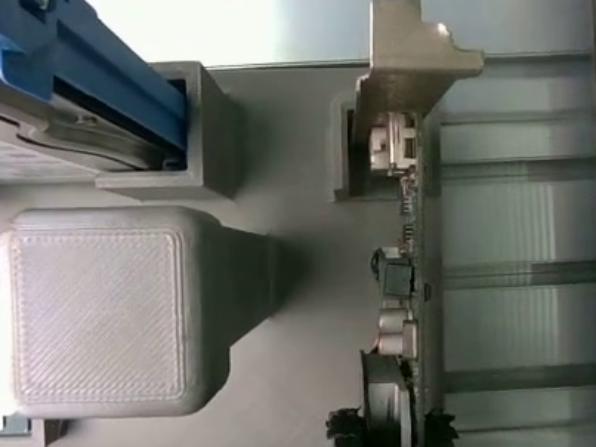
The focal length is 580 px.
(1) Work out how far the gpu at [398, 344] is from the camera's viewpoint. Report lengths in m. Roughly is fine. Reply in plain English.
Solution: It's 0.15m away.
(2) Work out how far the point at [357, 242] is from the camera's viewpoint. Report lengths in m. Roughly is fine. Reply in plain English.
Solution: It's 0.22m away.
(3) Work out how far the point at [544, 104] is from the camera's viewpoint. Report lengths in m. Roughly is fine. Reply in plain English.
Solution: It's 0.22m away.
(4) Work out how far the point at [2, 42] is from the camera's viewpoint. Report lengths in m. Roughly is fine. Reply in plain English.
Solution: It's 0.09m away.
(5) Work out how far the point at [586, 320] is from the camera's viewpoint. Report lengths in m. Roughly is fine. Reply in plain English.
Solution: It's 0.21m away.
